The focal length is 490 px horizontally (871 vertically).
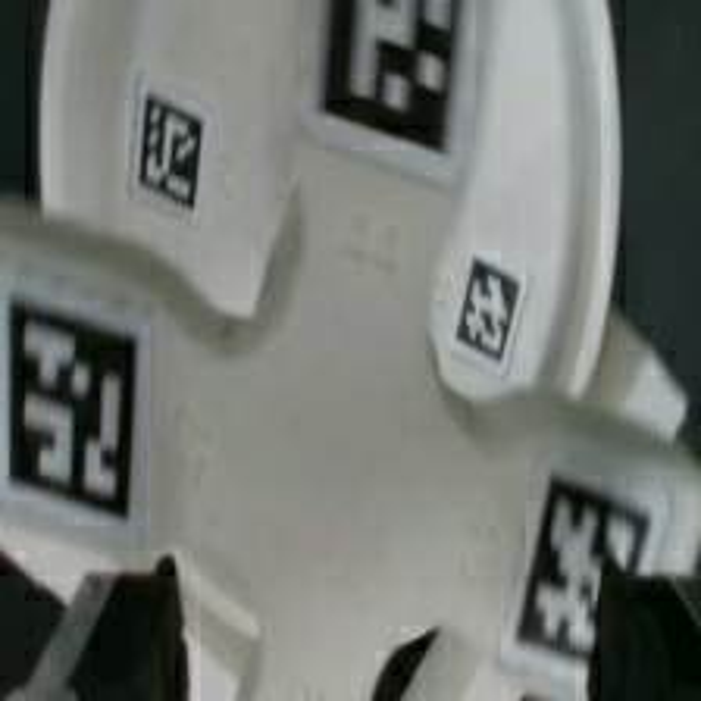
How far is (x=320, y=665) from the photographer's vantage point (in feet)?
0.306

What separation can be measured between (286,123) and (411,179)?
0.114 meters

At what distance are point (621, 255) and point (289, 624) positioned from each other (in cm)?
16.8

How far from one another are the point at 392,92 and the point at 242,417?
3.9 cm

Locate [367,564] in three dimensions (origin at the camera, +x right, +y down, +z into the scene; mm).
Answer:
(2, 23, 90)

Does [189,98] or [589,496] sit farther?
[189,98]

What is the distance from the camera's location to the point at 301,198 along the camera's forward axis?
0.079 metres

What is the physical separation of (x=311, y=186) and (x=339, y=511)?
33 millimetres

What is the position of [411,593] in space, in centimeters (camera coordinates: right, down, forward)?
(1.0, 2.6, 9.1)

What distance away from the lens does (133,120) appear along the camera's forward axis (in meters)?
0.179

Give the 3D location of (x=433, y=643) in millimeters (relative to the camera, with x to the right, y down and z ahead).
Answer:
(37, 80, 236)

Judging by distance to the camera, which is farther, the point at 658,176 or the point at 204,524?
the point at 658,176

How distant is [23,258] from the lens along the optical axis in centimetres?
7.7

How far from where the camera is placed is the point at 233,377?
0.082m

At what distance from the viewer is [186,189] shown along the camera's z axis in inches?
7.29

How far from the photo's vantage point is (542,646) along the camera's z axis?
94 mm

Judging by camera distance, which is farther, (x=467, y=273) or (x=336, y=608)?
(x=467, y=273)

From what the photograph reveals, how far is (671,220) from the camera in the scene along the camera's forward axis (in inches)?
7.77

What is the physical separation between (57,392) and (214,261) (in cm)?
11.2

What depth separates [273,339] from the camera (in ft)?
0.269

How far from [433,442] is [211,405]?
0.038 metres
